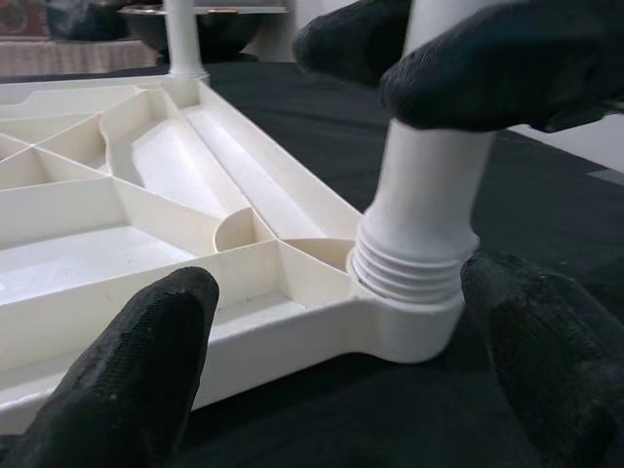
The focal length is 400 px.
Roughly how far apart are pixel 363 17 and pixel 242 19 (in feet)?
3.058

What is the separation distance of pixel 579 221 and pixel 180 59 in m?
0.502

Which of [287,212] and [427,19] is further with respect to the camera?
[287,212]

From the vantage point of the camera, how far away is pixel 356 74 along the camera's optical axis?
151 mm

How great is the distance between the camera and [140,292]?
0.078 metres

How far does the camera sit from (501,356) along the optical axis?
80 millimetres

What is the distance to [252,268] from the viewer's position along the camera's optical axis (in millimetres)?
203

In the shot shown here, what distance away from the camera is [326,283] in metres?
0.194

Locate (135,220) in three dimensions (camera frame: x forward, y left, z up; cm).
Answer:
(26.9, 12.7, 0.8)

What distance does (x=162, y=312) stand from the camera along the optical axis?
0.241 ft

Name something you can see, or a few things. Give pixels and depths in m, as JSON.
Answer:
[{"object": "corner socket", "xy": [406, 327], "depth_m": 0.177}]

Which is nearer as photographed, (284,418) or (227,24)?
(284,418)

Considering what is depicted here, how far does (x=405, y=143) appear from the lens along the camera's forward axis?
0.149 metres

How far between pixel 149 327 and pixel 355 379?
5.38 inches

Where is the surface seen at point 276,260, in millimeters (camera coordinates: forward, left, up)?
(207, 23, -15)

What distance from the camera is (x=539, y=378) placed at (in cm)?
6.9

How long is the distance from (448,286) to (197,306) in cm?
11.7

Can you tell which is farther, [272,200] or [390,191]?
[272,200]
